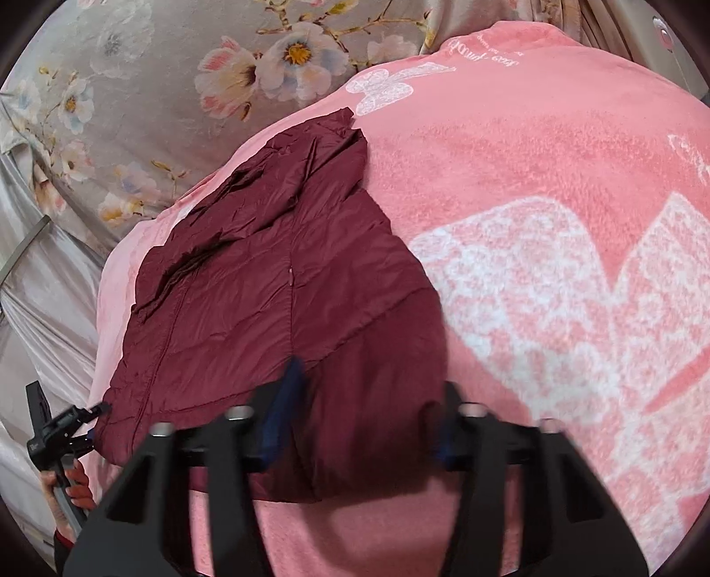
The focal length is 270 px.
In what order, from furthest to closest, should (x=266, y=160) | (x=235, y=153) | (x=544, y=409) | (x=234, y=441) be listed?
(x=235, y=153), (x=266, y=160), (x=544, y=409), (x=234, y=441)

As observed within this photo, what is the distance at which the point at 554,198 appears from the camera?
0.129m

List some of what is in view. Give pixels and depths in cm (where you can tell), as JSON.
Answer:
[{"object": "floral bedsheet", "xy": [155, 88]}, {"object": "pink blanket", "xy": [554, 186], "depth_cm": 13.3}]

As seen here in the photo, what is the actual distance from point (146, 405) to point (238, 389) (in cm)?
13.7

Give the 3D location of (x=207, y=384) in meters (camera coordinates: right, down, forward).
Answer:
(-0.102, 0.067, 0.160)

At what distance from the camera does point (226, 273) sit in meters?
0.248

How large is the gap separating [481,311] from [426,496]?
0.089 metres

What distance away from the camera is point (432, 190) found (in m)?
0.189

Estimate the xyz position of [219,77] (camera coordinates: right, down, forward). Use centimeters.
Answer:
(-31.2, -48.8, 43.0)

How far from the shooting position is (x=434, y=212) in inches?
6.86

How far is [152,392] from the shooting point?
0.189 m

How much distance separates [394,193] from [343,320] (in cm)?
12.5

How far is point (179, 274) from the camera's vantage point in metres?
0.324

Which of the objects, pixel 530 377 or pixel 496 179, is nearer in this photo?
pixel 530 377

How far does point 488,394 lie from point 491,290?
0.172ft

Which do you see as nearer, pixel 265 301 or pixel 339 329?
pixel 339 329

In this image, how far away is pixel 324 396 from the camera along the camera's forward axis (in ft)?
0.373

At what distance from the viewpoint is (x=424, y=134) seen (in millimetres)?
246
